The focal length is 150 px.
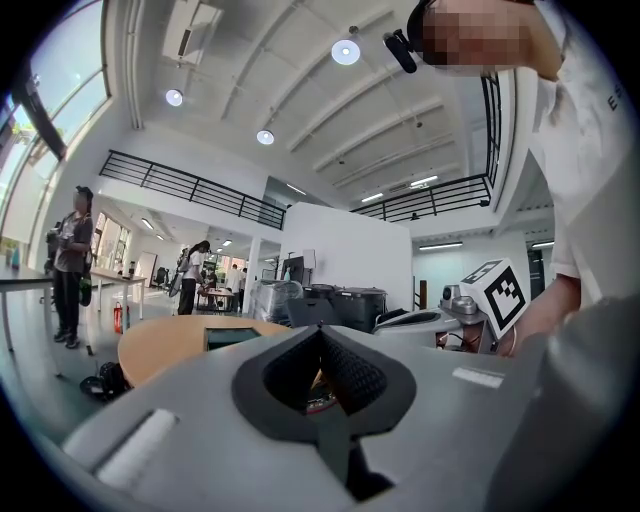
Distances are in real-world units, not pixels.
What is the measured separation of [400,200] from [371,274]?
2.971m

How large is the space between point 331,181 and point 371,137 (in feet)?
9.537

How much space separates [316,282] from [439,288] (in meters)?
3.338

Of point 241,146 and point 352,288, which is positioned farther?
point 241,146

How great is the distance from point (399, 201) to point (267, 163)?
4680mm

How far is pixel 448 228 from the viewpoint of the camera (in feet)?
9.484

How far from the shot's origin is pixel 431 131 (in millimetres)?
3434

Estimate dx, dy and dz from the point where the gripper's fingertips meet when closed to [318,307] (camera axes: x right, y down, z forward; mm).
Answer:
(-25, 441, 1236)

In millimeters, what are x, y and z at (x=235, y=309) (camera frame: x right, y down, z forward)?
(-2491, 1635, 3957)

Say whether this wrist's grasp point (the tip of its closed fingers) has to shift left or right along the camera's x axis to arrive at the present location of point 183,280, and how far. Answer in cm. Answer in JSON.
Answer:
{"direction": "left", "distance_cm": 230.1}

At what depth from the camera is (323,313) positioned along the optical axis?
1.311 m

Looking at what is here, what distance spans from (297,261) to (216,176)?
3567mm

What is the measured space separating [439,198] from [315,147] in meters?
4.644

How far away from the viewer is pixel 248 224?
4254 millimetres

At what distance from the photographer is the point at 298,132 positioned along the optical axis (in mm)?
4419

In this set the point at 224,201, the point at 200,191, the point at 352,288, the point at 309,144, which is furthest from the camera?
the point at 309,144

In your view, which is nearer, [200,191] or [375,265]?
[375,265]

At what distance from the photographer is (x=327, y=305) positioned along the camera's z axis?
4.681ft

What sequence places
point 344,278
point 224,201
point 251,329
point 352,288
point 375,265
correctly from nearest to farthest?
point 251,329, point 352,288, point 375,265, point 344,278, point 224,201

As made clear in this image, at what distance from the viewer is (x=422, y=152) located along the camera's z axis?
13.909 feet

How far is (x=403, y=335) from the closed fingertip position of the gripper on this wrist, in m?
0.098

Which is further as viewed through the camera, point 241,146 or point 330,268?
point 241,146

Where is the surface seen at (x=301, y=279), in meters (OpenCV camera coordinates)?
(-0.393, 0.534, 3.113)

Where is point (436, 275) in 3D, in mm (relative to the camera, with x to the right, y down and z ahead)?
(3215, 597, 3564)

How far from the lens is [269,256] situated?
21.413 ft

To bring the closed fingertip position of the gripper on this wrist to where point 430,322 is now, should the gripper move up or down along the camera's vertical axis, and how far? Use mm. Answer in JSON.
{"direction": "down", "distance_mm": 28}

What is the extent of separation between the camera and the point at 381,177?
604.2 centimetres
